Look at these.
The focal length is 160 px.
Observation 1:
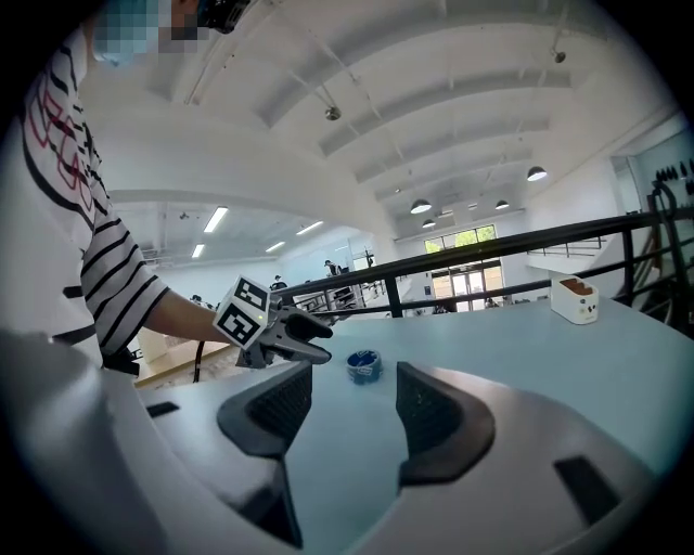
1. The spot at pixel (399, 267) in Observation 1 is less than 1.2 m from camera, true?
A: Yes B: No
A
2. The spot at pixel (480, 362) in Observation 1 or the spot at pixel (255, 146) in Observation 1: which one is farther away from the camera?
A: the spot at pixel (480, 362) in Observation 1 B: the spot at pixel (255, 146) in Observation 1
B
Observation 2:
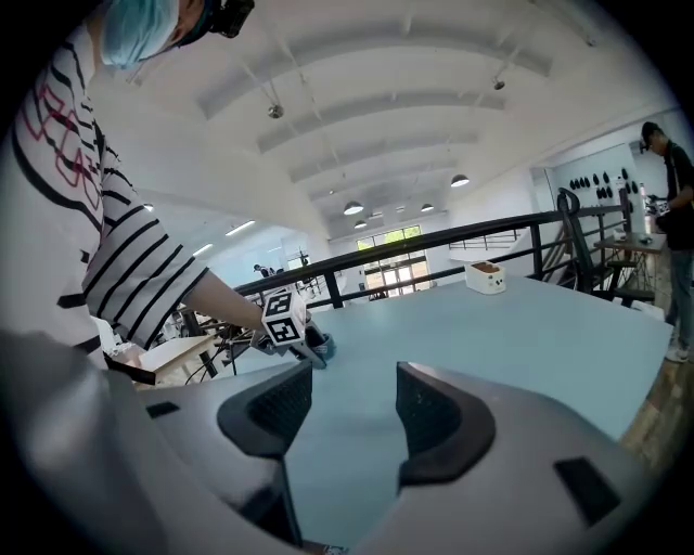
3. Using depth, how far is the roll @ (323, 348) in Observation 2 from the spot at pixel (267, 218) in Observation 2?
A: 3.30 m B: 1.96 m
A
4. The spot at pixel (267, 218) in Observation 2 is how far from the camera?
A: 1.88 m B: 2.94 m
B
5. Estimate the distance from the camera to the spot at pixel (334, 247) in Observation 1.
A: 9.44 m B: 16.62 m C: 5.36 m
C
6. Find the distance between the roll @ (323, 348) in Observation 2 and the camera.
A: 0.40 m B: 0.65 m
A
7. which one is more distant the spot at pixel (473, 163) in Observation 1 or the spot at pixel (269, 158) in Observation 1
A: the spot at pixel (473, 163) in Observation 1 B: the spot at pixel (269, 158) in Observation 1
A
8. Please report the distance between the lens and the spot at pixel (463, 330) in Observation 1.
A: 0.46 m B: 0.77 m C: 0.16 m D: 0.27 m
A
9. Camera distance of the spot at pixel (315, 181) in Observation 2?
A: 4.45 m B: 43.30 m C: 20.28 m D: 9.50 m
A
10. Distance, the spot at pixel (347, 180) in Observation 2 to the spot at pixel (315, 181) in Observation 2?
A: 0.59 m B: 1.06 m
B
